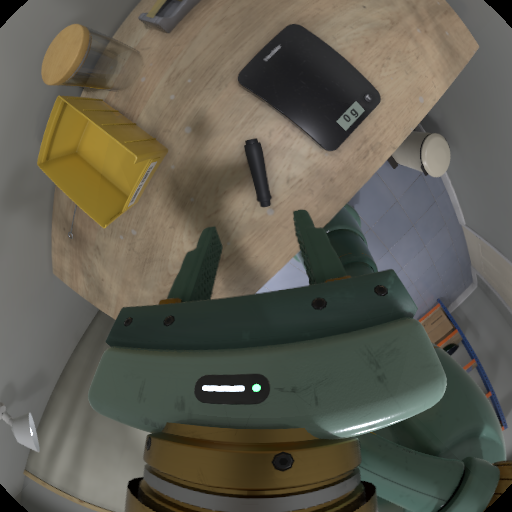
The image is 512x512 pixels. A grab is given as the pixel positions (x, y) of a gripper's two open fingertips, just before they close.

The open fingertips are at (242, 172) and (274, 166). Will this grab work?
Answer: Yes

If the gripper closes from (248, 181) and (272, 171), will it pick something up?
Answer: Yes

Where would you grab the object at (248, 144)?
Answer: [[246, 175], [272, 170]]

